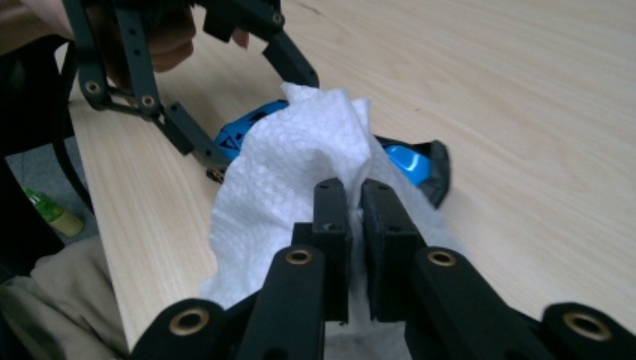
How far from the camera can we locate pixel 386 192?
0.093 metres

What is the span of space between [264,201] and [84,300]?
0.821 ft

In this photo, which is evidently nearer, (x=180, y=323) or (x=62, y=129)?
(x=180, y=323)

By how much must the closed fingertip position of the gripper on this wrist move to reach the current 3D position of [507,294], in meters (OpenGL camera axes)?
(0.076, -0.045, -0.032)

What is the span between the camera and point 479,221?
6.68 inches

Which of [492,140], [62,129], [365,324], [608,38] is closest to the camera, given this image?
[365,324]

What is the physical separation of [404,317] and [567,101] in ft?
0.723

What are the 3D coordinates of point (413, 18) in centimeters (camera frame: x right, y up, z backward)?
(9.4, 15.8, -31.8)

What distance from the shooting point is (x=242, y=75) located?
0.968ft

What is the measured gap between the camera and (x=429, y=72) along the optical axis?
0.848 feet

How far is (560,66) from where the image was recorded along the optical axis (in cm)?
24.0

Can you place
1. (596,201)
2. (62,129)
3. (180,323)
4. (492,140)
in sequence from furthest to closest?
1. (62,129)
2. (492,140)
3. (596,201)
4. (180,323)

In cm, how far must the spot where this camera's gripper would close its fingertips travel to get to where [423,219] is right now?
3.1

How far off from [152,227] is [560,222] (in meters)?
0.226

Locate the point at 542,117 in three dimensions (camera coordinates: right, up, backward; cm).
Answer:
(14.6, 4.0, -21.0)

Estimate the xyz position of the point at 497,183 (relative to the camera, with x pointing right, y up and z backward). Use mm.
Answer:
(101, -2, -183)

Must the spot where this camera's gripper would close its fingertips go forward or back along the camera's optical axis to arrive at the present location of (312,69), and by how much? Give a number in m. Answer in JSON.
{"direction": "forward", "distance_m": 0.085}

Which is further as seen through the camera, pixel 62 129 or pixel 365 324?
pixel 62 129

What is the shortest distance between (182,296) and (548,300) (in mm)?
172

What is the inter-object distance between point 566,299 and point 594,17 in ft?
0.874

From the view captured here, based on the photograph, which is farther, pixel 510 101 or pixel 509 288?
pixel 510 101

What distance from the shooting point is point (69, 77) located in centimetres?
25.8

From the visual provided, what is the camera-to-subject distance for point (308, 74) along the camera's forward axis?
0.195 metres

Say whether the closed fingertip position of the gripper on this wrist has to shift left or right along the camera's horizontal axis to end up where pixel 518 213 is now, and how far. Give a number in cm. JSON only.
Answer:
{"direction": "right", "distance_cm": 9.6}

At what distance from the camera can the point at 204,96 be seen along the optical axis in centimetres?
28.1

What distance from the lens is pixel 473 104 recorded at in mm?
228

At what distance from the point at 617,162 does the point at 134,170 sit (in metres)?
0.303
